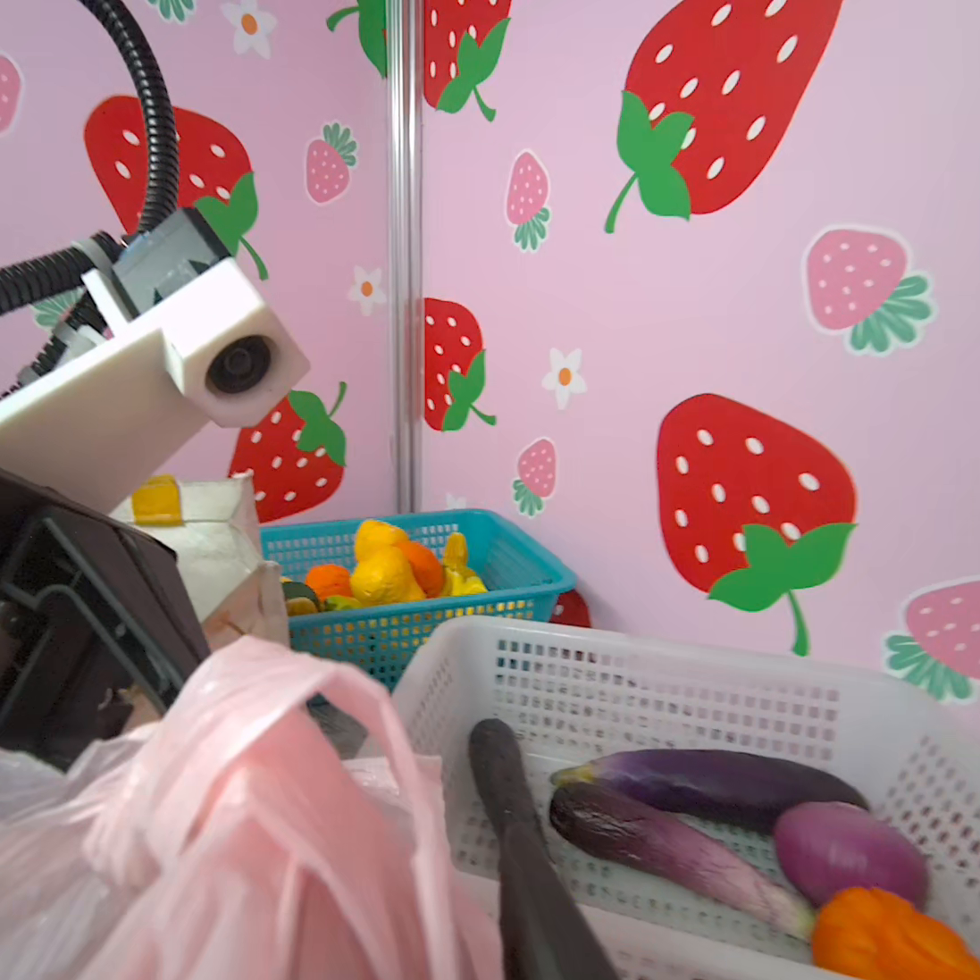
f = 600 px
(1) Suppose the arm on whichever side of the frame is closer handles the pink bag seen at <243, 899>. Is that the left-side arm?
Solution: yes
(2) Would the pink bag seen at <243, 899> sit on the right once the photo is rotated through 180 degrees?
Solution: yes
